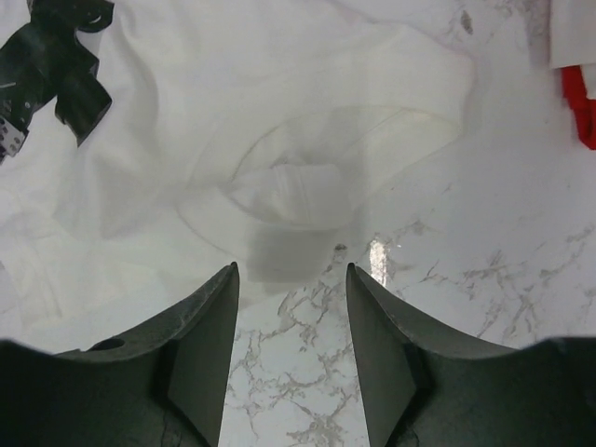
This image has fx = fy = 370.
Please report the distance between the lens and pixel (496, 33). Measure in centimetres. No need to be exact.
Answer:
Estimated at 20 cm.
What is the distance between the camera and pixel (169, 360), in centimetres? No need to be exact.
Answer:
I'd estimate 7 cm.
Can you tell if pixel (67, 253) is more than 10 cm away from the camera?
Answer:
yes
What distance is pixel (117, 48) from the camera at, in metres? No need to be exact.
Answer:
Pixel (117, 48) sits about 0.23 m away.
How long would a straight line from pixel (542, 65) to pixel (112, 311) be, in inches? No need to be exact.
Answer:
Roughly 12 in.
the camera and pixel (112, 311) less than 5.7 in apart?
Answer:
no
